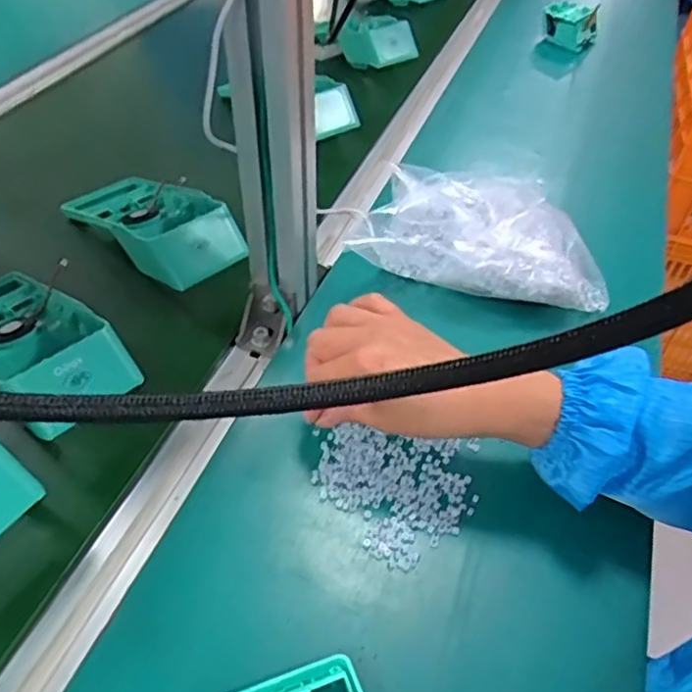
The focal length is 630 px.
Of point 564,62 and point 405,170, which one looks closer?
point 405,170

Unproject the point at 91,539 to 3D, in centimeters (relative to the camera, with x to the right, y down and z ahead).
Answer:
(-15.3, 12.1, 38.9)

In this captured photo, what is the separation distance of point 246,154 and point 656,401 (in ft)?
1.030

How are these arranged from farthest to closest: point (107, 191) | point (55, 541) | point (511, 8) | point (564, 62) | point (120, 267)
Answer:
point (511, 8), point (564, 62), point (107, 191), point (120, 267), point (55, 541)

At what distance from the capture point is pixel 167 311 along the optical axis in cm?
54.8

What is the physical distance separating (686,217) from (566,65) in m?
0.437

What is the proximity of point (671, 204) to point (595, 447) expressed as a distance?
40.82 inches

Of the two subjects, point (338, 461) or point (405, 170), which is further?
point (405, 170)

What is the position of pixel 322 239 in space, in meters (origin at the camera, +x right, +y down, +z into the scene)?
(-0.018, -0.100, 0.620)

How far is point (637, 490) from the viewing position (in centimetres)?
36.7

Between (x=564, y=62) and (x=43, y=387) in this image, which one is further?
(x=564, y=62)

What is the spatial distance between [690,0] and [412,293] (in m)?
1.478

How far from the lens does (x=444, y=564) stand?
0.385 meters

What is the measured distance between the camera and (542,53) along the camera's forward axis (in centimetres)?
101.2

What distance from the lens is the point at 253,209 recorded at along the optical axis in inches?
18.73

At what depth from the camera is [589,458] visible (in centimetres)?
35.7

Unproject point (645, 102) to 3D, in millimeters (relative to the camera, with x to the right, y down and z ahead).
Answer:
(602, -477, 1238)

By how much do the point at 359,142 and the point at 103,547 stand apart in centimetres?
54.5

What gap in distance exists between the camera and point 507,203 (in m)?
0.578

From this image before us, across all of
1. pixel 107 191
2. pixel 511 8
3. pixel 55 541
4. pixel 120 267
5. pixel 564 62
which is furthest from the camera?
pixel 511 8

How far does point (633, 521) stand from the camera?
1.312ft

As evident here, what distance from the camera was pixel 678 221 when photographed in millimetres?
1218

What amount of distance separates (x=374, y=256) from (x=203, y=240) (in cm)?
15.0
